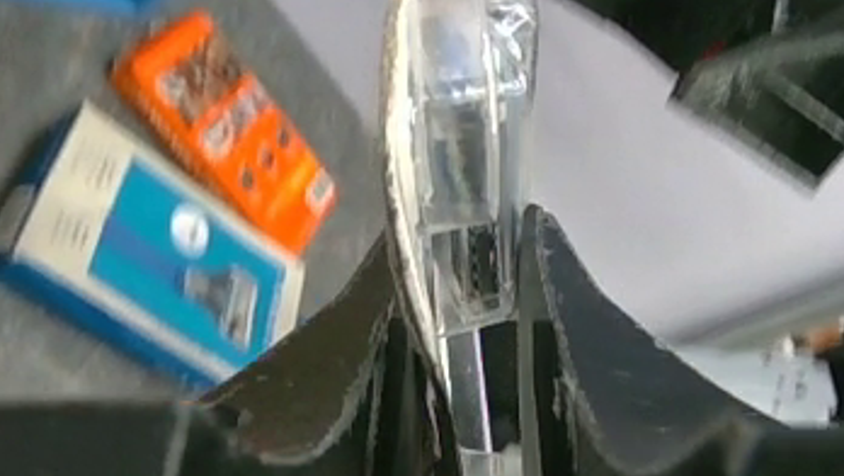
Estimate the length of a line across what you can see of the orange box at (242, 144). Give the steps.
True size ≈ 18.3 cm
Edge pixels: (148, 36), (317, 230)
Size in pixels = √((317 - 148)² + (230 - 36)²) = 257 px
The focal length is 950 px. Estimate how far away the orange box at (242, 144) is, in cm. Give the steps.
Depth = focal length · true size / size in pixels = 950 · 18.3 / 257 = 67.6 cm
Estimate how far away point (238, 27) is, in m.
0.775
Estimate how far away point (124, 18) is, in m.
0.664
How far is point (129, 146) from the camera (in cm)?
57.0
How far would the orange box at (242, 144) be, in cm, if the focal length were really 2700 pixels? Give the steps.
Depth = focal length · true size / size in pixels = 2700 · 18.3 / 257 = 192.3 cm
